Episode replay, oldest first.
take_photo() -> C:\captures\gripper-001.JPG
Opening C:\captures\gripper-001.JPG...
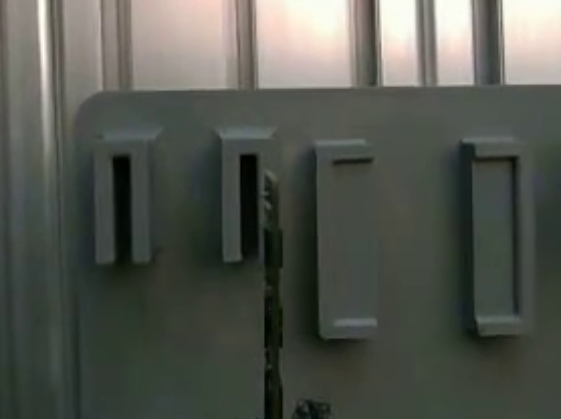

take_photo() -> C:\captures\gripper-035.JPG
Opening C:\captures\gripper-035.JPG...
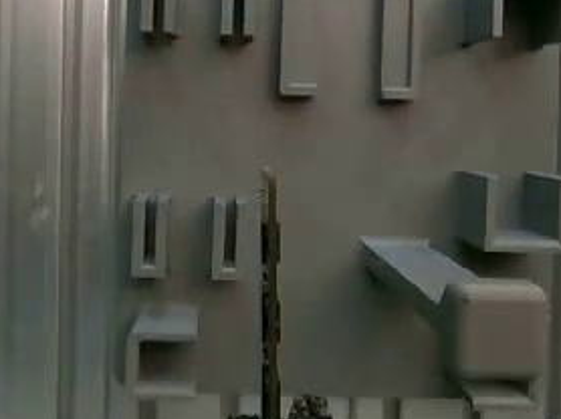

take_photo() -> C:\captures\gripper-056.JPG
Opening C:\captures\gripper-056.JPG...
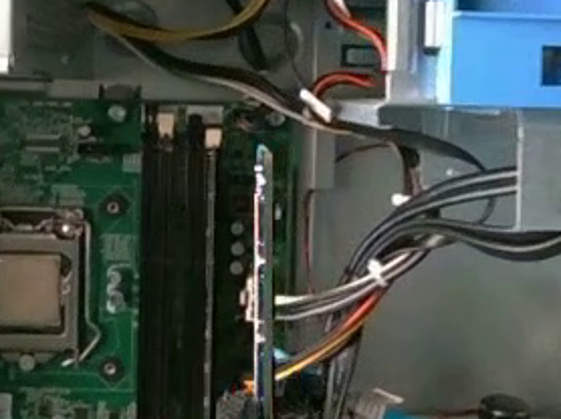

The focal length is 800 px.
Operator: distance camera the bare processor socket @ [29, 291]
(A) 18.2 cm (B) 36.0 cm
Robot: (B)
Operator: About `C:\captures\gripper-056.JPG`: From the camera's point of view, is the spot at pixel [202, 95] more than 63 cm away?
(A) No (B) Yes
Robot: (A)
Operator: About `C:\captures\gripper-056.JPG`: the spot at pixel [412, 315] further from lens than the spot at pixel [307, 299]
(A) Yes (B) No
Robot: (A)
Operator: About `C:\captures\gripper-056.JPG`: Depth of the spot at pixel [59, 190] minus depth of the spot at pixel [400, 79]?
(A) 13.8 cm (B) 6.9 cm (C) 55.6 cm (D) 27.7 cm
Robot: (A)
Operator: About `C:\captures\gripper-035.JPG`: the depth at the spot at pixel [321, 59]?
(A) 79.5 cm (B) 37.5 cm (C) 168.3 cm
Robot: (B)
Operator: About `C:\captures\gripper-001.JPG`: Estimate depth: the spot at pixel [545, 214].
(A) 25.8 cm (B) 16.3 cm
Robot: (A)
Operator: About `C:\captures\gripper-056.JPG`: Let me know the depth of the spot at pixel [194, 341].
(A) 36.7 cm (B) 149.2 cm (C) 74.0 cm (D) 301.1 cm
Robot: (A)
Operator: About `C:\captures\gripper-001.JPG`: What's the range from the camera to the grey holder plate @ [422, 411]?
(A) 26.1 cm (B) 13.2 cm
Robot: (A)
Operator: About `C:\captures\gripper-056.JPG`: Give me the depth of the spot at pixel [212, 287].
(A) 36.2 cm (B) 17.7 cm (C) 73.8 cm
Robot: (A)
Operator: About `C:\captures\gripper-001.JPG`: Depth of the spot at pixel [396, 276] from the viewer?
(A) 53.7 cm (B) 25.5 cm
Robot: (B)
